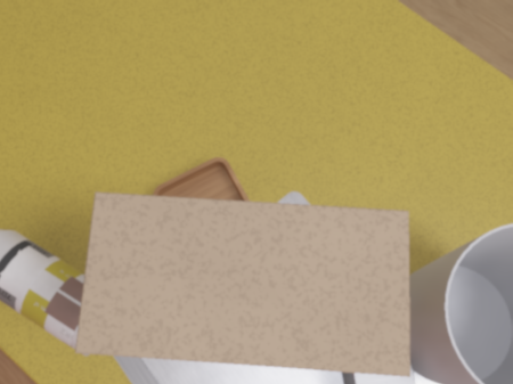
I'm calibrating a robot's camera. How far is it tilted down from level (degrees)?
74°.
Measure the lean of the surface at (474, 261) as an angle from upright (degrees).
3°.
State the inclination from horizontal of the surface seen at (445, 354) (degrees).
88°.
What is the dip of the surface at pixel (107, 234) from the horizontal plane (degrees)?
0°.
